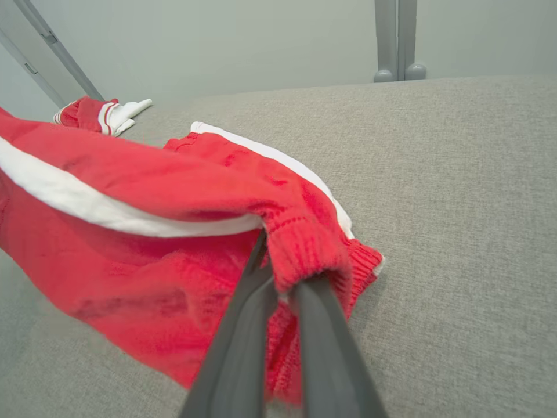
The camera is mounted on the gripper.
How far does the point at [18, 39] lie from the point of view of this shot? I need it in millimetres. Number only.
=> 759
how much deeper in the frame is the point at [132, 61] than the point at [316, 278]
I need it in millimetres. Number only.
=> 725
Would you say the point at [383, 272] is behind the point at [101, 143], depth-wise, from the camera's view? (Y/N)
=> Y
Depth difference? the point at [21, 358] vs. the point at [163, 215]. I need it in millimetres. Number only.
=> 127
